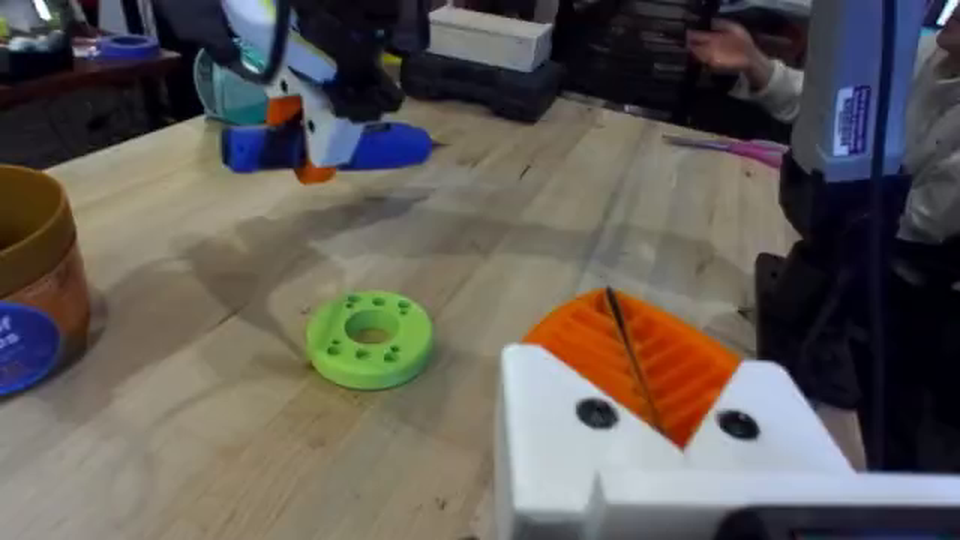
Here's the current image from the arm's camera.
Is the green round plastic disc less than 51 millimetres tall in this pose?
yes
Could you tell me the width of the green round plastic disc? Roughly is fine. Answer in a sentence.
To grasp the green round plastic disc, the gripper must open about 84 millimetres.
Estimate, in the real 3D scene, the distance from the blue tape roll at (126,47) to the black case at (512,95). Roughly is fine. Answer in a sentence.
The estimated distance from the black case at (512,95) to the blue tape roll at (126,47) is 891 millimetres.
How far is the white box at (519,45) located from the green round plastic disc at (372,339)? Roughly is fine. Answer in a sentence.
In the real scene, the white box at (519,45) and the green round plastic disc at (372,339) are separated by 588 millimetres, point to point.
